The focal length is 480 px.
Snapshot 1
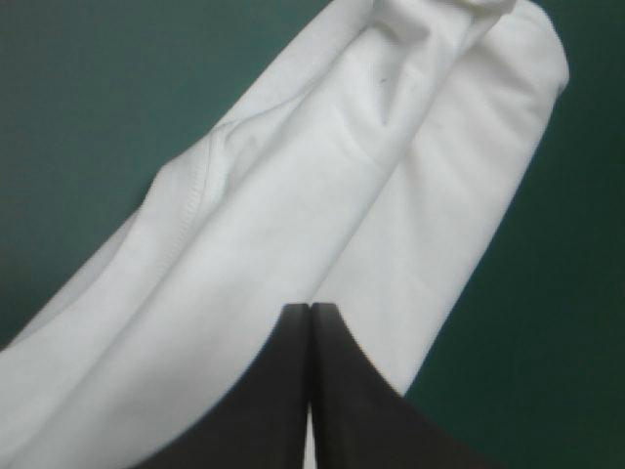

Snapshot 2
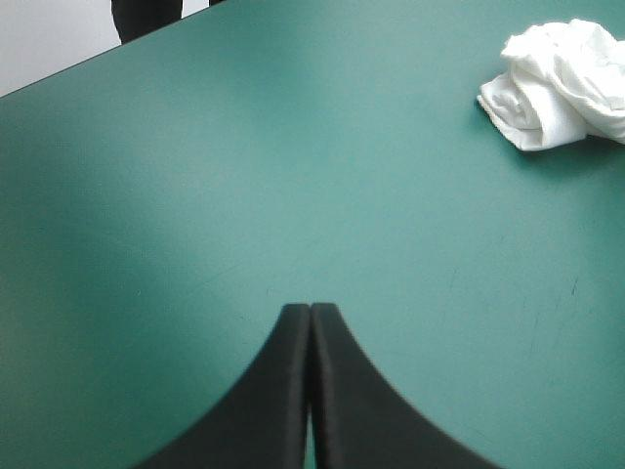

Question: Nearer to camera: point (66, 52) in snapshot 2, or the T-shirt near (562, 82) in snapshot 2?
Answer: T-shirt near (562, 82) in snapshot 2

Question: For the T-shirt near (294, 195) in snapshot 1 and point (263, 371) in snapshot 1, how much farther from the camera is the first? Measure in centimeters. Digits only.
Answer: 12.2

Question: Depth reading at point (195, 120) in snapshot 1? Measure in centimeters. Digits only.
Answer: 21.4

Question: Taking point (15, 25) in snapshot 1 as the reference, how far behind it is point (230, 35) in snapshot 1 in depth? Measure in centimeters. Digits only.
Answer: 4.2

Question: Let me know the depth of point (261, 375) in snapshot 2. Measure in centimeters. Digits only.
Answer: 8.3

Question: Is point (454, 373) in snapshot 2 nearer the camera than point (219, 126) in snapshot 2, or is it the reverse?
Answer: point (454, 373) in snapshot 2

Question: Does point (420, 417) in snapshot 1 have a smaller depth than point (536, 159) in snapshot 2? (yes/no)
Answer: yes

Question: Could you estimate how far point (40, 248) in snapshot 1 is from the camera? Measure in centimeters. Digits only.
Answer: 17.6

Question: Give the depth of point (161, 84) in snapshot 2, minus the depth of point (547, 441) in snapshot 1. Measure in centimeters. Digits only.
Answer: 31.2

